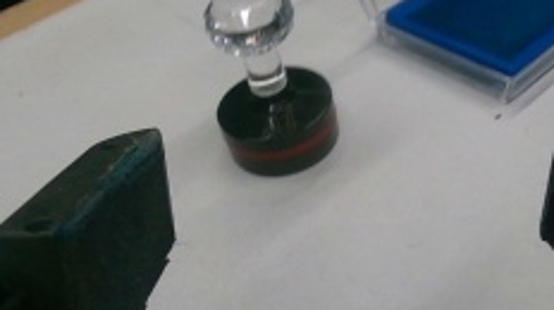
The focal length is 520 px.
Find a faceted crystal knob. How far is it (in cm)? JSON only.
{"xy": [249, 10], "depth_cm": 19.4}
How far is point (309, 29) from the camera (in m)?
0.309
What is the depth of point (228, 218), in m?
0.219
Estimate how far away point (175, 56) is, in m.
0.313
